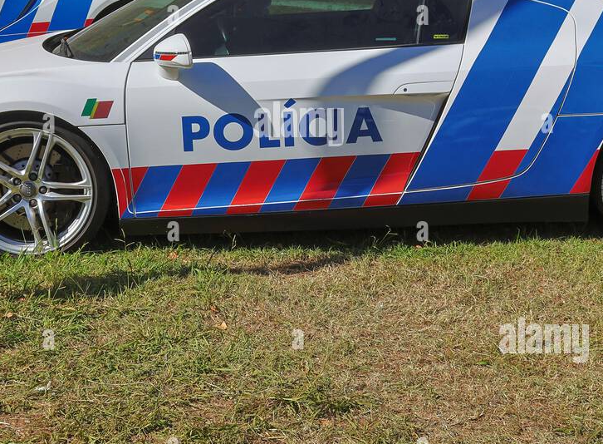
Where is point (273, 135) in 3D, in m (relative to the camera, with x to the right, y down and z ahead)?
(-0.14, -0.42, 4.66)

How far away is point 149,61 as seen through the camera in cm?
469

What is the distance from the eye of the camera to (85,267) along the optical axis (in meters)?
4.68

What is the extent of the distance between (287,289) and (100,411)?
1.23 meters

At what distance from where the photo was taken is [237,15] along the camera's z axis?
4.72m

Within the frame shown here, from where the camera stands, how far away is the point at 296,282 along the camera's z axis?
15.0 feet

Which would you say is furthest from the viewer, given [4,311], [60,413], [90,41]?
[90,41]

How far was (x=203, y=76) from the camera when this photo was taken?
4.63 metres

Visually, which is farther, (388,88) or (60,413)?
(388,88)

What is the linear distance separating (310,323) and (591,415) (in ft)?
4.10

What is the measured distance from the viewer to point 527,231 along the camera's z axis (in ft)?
16.9

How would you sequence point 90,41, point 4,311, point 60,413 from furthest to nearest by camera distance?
point 90,41 > point 4,311 > point 60,413

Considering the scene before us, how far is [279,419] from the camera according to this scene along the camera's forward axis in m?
3.50

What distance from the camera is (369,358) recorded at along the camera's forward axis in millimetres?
3915

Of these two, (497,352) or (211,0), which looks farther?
(211,0)

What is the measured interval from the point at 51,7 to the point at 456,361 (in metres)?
5.80

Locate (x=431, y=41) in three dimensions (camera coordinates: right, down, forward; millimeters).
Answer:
(642, -887, 4694)

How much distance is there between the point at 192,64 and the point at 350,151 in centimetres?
88

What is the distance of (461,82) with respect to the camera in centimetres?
462

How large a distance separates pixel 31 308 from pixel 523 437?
2213 millimetres

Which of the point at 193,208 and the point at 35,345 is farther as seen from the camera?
the point at 193,208

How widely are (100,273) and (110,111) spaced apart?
78 centimetres

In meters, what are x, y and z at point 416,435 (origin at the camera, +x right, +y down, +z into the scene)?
(0.40, 0.74, 3.39)
